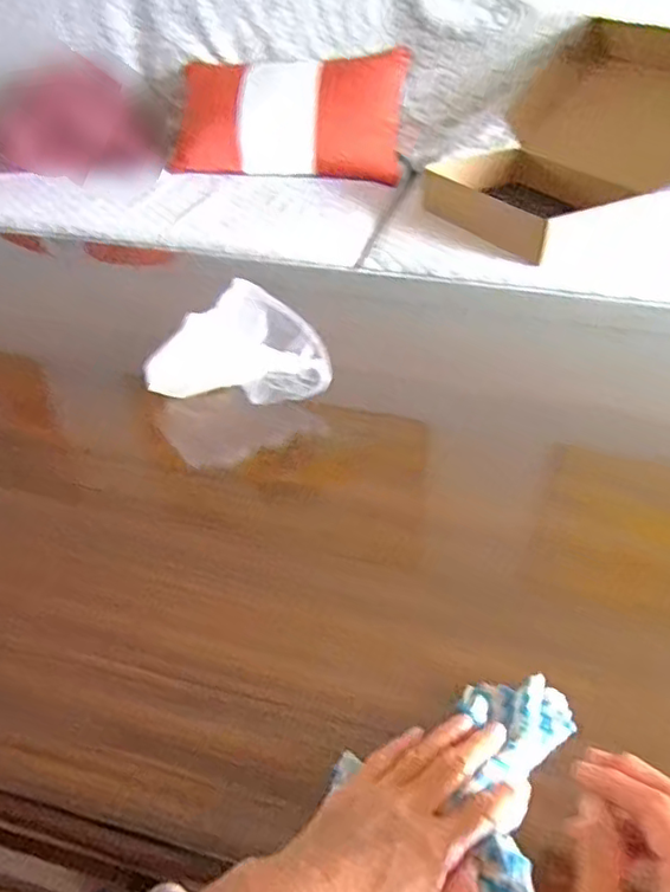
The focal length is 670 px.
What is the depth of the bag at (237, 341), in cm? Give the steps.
Edge pixels: (144, 363), (332, 377)
Physical span ≈ 20.5 cm
Span in the image = sqrt((332 - 144)^2 + (377 - 363)^2) = 189 px
Depth = focal length * physical span / span in the image = 670 * 20.5 / 189 = 72.7 cm
